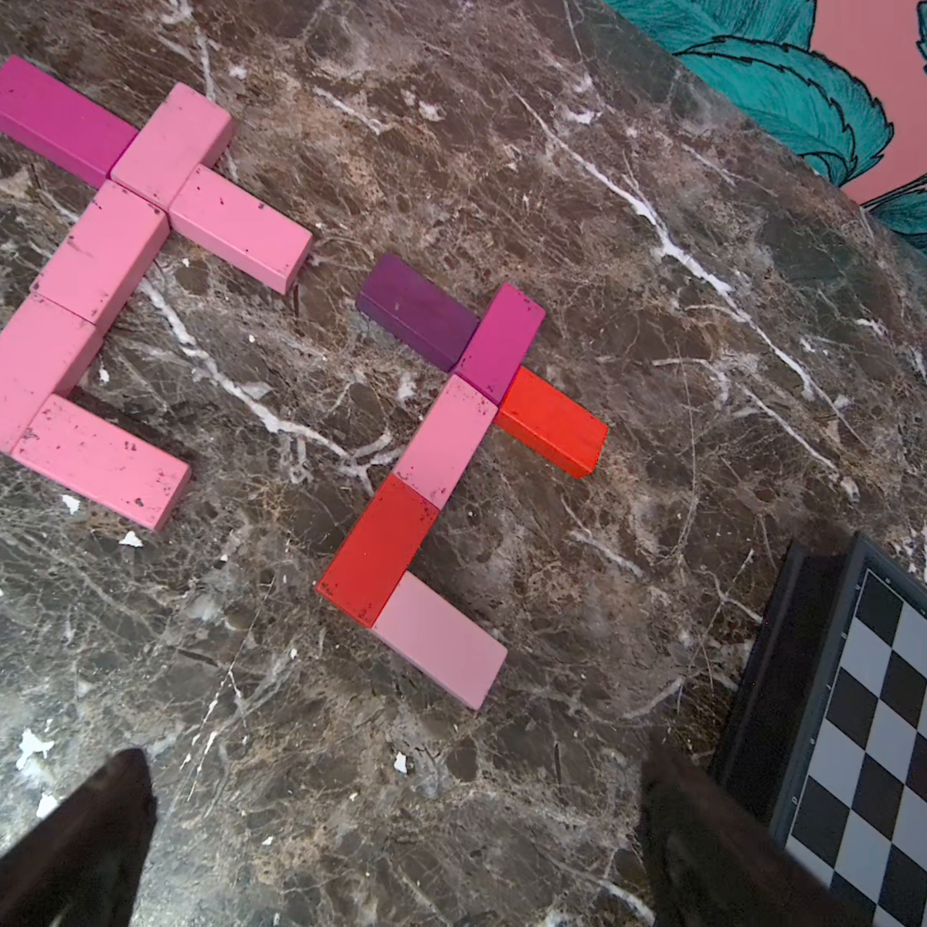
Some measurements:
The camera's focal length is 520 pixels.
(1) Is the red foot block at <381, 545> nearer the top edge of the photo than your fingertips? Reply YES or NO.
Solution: YES
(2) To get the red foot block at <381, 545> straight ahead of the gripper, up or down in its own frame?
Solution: down
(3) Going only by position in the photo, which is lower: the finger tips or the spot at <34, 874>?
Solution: the spot at <34, 874>
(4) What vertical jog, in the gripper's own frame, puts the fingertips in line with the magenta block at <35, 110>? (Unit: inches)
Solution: up by 4.7 inches
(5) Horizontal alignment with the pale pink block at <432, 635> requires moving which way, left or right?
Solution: right
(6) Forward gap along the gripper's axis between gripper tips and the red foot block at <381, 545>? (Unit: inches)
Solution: ~5.4 inches
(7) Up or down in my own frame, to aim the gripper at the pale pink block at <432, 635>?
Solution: down
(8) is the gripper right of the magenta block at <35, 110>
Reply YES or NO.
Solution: YES
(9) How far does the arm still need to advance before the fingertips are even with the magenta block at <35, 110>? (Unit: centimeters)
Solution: ~21.2 centimeters
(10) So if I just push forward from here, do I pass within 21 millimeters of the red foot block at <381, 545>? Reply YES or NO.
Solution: NO
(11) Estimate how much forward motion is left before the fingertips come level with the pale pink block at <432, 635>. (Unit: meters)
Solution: ~0.119 meters
